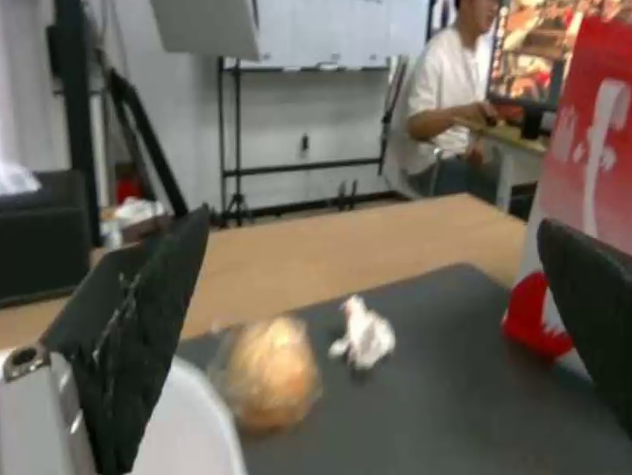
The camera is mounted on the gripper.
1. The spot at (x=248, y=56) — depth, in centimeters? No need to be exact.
The depth is 166 centimeters.
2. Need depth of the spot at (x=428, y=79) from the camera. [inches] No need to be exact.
I'd estimate 80 inches.
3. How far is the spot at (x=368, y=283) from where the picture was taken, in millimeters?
Roughly 597 millimeters from the viewpoint.
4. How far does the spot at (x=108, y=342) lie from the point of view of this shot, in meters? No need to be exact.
Roughly 0.08 meters from the viewpoint.
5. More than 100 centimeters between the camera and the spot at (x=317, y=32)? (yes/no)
yes
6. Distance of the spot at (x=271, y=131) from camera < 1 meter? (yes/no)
no
